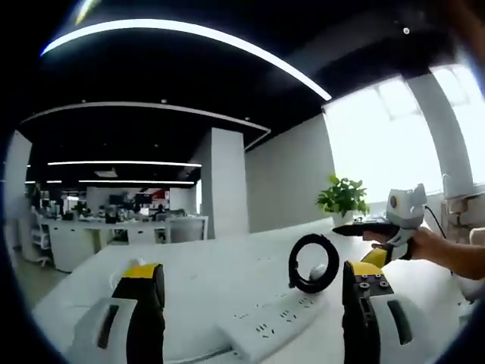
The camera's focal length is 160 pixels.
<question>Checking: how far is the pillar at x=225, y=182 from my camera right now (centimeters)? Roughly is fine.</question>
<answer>265 cm</answer>
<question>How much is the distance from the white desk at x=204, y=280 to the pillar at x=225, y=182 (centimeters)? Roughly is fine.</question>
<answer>233 cm</answer>
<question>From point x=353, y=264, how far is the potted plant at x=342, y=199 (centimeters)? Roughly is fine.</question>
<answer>88 cm</answer>
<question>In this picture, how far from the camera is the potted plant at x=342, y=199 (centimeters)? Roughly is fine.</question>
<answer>82 cm</answer>
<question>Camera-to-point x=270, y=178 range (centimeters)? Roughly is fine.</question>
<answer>323 cm</answer>
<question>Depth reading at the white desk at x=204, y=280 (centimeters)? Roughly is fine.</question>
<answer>36 cm</answer>
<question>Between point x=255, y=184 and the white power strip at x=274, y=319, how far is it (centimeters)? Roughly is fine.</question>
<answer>343 cm</answer>
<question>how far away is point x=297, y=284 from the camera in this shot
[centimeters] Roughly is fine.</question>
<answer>23 cm</answer>
